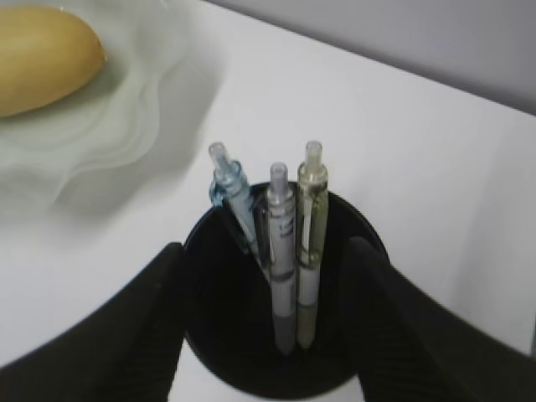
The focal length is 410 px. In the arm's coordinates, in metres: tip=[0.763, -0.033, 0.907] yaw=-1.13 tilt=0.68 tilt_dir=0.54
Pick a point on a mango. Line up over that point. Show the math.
Mango: at (42, 59)
Where the gripper would land: (273, 276)
Offset right in the picture: about -0.139 m
Offset up in the picture: about 0.131 m
Picture right, in the arm's axes = (cos(yaw), sin(yaw)) = (cos(-1.13), sin(-1.13)) = (0.427, -0.904)
Picture up, in the arm's axes = (-sin(yaw), cos(yaw)) = (0.904, 0.427)
Move = offset right * picture right + offset up * picture up = -0.139 * (0.427, -0.904) + 0.131 * (0.904, 0.427) = (0.059, 0.182) m
Target = tip + move = (0.763, -0.033) + (0.059, 0.182) = (0.822, 0.149) m
Distance to move = sqrt(0.059^2 + 0.182^2) = 0.191 m
Already lined up (within 0.02 m)? 0.191 >= 0.02, so no
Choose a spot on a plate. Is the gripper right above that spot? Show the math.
Plate: at (126, 126)
Where the gripper would land: (273, 276)
Offset right in the picture: about -0.101 m
Offset up in the picture: about 0.102 m
Picture right, in the arm's axes = (cos(yaw), sin(yaw)) = (cos(-1.13), sin(-1.13)) = (0.427, -0.904)
Picture up, in the arm's axes = (-sin(yaw), cos(yaw)) = (0.904, 0.427)
Move = offset right * picture right + offset up * picture up = -0.101 * (0.427, -0.904) + 0.102 * (0.904, 0.427) = (0.049, 0.135) m
Target = tip + move = (0.763, -0.033) + (0.049, 0.135) = (0.812, 0.102) m
Distance to move = sqrt(0.049^2 + 0.135^2) = 0.144 m
Lined up (within 0.02 m)? 0.144 >= 0.02, so no
